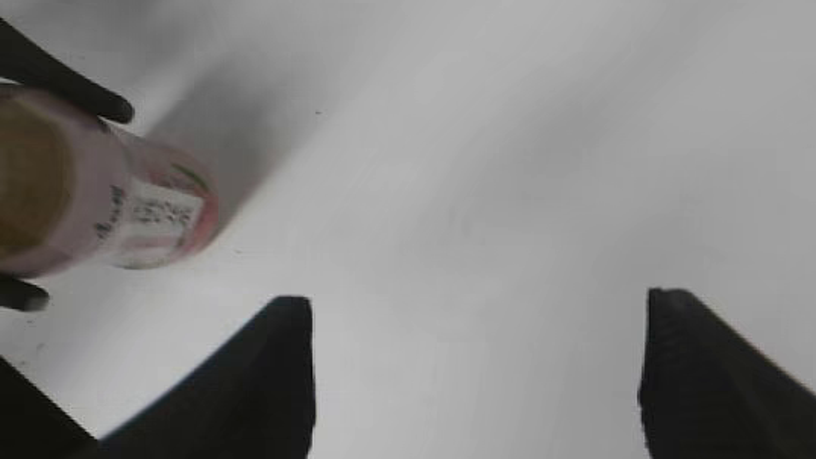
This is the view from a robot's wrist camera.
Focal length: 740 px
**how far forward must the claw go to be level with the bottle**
4.7 in

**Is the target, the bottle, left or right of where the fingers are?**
left

